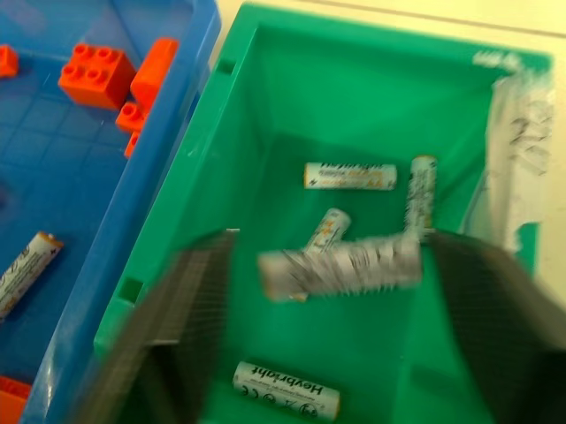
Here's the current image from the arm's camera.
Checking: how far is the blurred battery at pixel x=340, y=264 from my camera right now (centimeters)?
10.6 centimeters
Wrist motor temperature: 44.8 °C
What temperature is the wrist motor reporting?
44.8 °C
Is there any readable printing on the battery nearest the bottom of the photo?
Yes, there is.
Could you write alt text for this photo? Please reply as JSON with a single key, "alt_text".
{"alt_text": "A gripper holds a blurred battery above a bin with more batteries in it, beside another bin containing toy bricks."}
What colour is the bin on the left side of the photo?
Blue
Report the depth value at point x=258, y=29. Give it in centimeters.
14.5 centimeters
